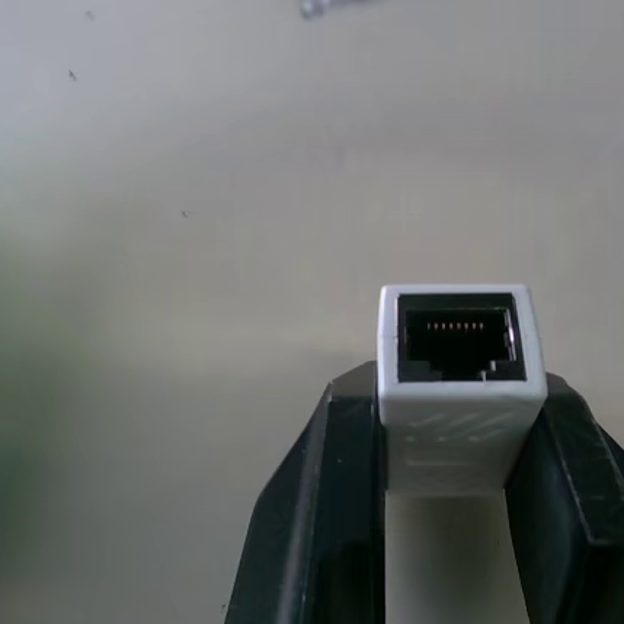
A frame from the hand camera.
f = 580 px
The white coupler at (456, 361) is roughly 2.1 cm across.
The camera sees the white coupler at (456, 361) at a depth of 8.2 cm.
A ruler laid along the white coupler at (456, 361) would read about 3.2 cm.
